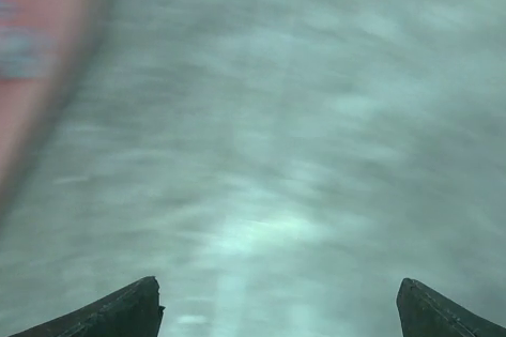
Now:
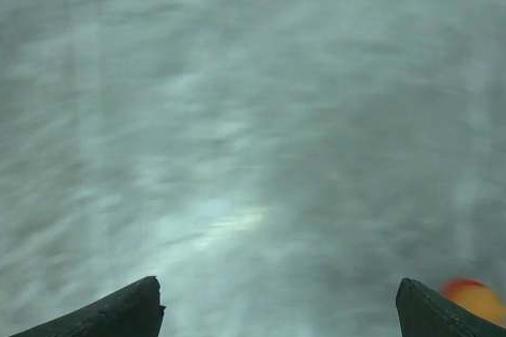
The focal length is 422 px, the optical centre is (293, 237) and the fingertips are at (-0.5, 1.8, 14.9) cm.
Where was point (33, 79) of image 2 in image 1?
[206, 68]
